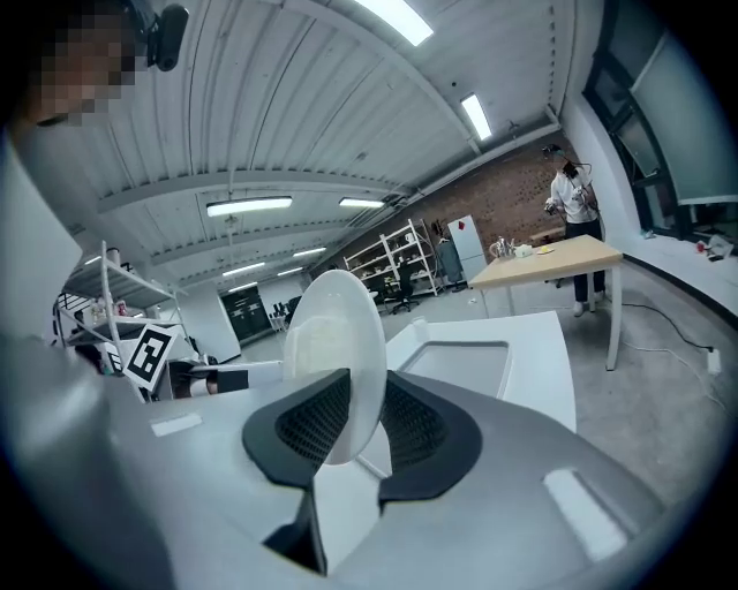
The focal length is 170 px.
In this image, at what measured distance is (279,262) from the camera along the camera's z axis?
489.3 centimetres

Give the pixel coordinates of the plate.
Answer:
(334,334)

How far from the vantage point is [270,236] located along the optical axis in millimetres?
3486

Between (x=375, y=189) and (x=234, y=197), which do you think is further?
(x=375, y=189)

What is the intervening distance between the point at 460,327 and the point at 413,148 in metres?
3.090

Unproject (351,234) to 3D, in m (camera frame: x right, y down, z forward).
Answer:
(-0.545, -1.751, 5.212)

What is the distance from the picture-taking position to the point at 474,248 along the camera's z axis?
3.028 metres

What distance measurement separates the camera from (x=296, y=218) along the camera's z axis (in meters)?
3.518

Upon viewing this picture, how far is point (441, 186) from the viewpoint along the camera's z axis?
333.2 cm

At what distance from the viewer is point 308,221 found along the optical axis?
3953mm

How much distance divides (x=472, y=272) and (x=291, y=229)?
410.7cm

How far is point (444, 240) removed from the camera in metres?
3.480

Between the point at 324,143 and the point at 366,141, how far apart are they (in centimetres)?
58.8

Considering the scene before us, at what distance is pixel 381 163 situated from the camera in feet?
8.493

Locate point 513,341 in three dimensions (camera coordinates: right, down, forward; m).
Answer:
(0.371, 0.130, 0.362)

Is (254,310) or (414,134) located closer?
(414,134)

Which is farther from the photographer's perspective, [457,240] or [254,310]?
[254,310]

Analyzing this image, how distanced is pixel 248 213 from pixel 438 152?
358.8 cm
